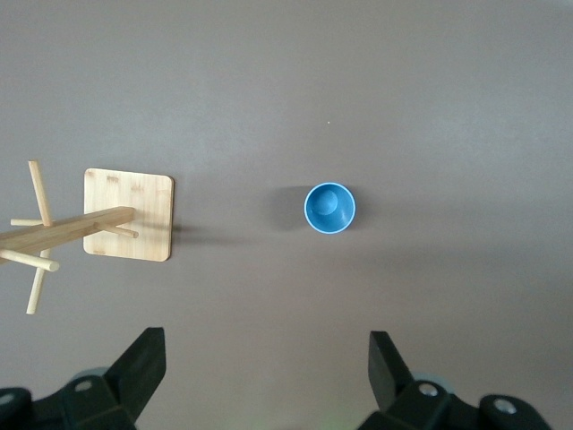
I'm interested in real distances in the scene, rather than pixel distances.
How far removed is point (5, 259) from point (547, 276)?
0.833 meters

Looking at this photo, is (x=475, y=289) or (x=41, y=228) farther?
(x=475, y=289)

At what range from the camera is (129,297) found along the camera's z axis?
2.205 feet

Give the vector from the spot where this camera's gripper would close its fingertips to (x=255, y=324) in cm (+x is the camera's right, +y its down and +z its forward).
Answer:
(-5.5, 14.4, 51.1)

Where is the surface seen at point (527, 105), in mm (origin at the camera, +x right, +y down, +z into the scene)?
(422, -201, 608)

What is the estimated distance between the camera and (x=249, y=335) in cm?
67.9

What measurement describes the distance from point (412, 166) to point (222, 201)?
1.155ft

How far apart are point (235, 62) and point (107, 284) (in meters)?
0.482

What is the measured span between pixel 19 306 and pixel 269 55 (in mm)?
681

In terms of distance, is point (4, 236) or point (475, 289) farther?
point (475, 289)

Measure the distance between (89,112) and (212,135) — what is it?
0.228 meters

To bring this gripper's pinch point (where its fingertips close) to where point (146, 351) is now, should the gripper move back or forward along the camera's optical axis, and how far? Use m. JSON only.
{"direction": "back", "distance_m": 0.033}

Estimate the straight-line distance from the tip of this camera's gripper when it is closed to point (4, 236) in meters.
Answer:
0.351

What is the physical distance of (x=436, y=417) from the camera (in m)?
0.093

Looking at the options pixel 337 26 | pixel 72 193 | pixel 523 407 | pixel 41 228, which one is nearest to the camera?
pixel 523 407

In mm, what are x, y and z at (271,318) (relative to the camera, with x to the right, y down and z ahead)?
(-34, 193, 673)

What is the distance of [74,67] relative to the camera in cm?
61.2

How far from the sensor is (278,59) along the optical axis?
0.604 meters

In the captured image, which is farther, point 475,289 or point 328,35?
point 475,289

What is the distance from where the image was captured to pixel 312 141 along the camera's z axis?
24.59 inches

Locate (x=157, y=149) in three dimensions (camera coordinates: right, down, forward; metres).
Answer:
(-0.241, -0.127, 0.630)

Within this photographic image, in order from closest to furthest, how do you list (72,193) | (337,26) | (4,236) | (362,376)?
(4,236) → (337,26) → (72,193) → (362,376)

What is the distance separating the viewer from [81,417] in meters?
0.092

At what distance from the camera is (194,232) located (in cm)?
65.2

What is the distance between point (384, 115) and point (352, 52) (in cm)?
12.2

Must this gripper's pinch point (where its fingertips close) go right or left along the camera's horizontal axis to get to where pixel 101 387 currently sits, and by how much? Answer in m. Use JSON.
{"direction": "left", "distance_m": 0.048}

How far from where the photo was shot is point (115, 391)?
0.372ft
